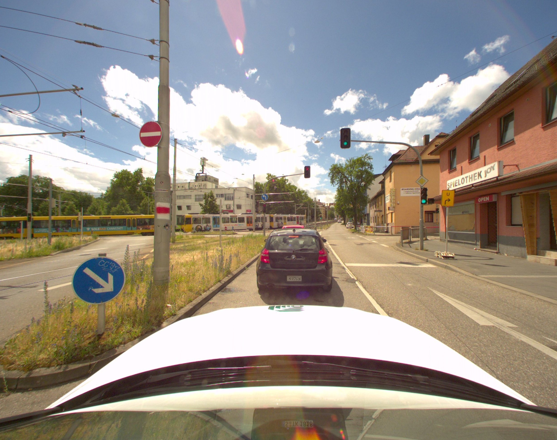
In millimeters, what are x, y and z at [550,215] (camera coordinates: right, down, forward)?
(8815, -142, 6858)

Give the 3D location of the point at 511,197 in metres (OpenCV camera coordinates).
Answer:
(9.96, -0.95, 9.10)

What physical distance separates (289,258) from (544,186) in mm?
9750

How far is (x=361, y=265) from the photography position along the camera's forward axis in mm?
7919

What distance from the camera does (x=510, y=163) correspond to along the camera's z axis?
899 cm

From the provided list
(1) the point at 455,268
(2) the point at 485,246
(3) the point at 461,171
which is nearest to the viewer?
(1) the point at 455,268

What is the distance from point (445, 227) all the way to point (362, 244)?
5.51 m

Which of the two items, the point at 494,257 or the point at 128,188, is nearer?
the point at 494,257

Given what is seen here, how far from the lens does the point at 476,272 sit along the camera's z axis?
6.08m

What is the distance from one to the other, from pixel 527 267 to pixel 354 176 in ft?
99.8

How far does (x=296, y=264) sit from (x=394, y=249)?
9788 millimetres

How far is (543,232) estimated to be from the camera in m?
7.68

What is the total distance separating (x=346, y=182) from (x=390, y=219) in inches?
613

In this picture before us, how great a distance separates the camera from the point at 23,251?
36.1ft

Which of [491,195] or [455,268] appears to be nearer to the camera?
[455,268]

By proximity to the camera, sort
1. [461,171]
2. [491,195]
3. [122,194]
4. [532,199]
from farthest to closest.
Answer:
1. [122,194]
2. [461,171]
3. [491,195]
4. [532,199]

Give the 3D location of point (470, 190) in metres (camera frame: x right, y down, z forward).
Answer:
(9.18, -1.37, 10.21)

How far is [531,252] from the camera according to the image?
789 centimetres

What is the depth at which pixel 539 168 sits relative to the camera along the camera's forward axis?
7112 mm

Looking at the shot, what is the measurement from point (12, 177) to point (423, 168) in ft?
330

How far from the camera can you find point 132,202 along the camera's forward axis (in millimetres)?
67361

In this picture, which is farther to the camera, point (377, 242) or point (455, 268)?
point (377, 242)

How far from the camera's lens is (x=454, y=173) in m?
13.4
